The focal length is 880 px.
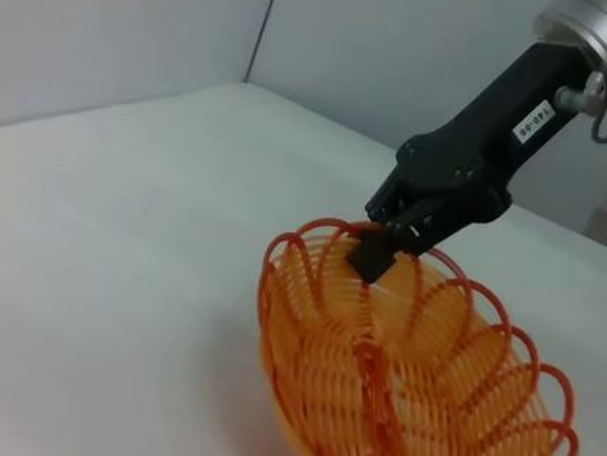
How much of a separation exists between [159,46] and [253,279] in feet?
0.89

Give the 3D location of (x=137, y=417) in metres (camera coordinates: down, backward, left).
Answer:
(0.075, -0.344, 0.066)

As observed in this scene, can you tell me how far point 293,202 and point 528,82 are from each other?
0.25 m

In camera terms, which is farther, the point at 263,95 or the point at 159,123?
the point at 263,95

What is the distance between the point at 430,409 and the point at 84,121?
0.35 metres

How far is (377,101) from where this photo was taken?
0.82 meters

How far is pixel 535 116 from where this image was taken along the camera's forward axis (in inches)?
15.25

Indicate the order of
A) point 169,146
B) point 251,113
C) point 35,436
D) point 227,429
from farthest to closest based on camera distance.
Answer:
point 251,113 → point 169,146 → point 227,429 → point 35,436

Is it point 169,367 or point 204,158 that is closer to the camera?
point 169,367

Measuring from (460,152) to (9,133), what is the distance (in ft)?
0.99

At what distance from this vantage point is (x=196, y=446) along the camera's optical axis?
1.116 ft

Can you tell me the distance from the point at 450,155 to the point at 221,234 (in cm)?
18.1

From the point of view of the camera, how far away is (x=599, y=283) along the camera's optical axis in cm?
67.9

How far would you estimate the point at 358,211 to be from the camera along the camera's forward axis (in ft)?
2.11

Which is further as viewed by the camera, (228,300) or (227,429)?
(228,300)

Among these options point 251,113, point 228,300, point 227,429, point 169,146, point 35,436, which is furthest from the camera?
point 251,113

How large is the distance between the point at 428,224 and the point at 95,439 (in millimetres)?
168

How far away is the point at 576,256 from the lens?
0.72 meters

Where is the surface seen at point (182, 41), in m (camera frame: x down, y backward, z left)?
(-0.149, -0.708, 0.097)

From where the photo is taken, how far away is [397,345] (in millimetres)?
406

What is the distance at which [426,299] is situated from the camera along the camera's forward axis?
0.41 metres

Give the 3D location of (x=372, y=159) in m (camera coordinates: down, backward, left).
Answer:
(-0.060, -0.775, -0.061)

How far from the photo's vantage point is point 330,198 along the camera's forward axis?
2.131 feet
